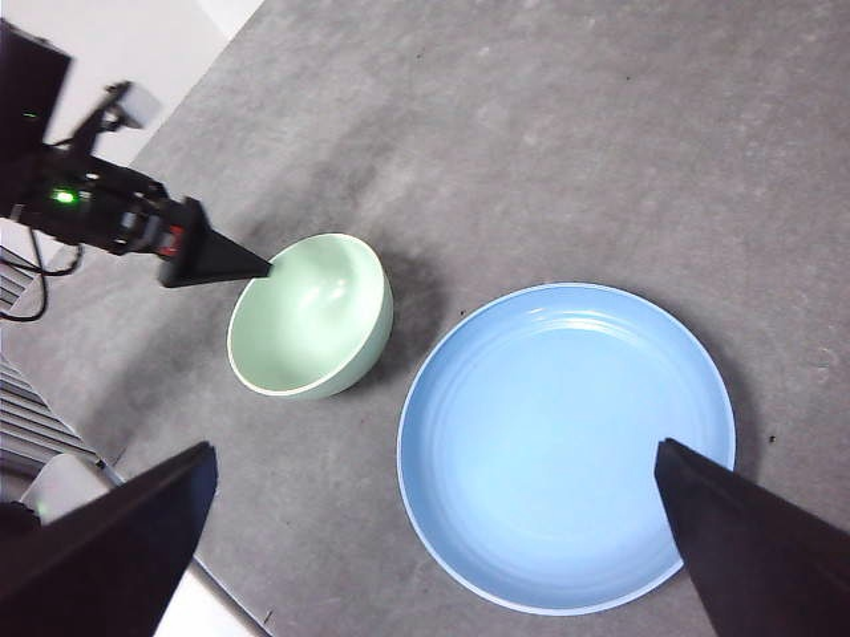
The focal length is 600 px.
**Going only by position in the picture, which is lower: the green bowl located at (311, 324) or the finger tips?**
the finger tips

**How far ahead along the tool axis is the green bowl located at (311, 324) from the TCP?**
~14.1 inches

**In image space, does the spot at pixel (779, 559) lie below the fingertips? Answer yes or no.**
yes

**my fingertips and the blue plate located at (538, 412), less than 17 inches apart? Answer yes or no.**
yes

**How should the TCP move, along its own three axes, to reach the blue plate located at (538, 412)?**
right: 2.6 inches, down: 4.9 inches, forward: 9.2 inches

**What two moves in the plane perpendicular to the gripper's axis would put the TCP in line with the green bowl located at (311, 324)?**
left: 4.1 inches, down: 4.5 inches

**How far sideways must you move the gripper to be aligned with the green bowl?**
left: 4.1 inches

